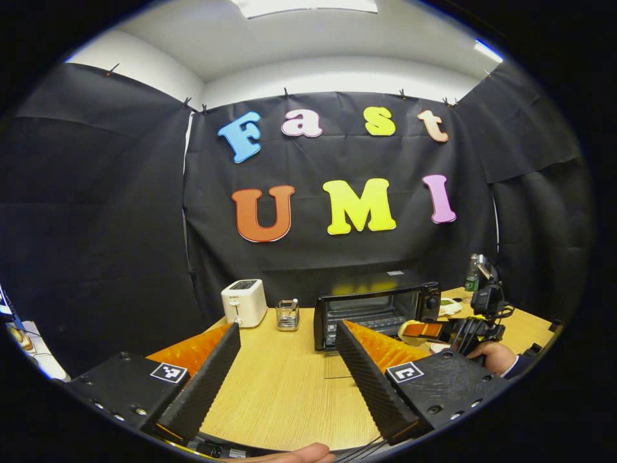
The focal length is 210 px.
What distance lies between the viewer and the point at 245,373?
35.3 centimetres

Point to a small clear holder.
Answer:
[287, 314]

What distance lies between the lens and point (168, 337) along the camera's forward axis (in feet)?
2.161

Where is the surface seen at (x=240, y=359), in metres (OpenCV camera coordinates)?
(-0.168, 0.379, 0.414)

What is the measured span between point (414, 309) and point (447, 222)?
68.2 centimetres

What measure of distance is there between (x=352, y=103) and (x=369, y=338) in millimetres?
1305

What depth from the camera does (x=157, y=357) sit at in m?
0.067

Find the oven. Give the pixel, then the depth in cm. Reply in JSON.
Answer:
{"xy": [374, 308], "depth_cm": 62.8}

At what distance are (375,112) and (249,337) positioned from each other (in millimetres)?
1392

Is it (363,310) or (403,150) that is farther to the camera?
(403,150)

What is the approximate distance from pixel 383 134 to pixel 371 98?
32.2cm

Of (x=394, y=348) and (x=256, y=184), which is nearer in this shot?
(x=394, y=348)

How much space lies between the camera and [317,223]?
0.948 meters

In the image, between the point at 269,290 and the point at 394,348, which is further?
the point at 269,290

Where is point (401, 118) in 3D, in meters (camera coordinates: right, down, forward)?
(0.578, -0.770, 0.974)

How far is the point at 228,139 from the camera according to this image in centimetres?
98.6

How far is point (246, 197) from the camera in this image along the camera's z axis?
964 mm

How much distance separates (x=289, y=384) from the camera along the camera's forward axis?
323mm

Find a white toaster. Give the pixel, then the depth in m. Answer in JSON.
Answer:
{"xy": [243, 302], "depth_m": 0.598}

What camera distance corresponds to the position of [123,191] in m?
0.562
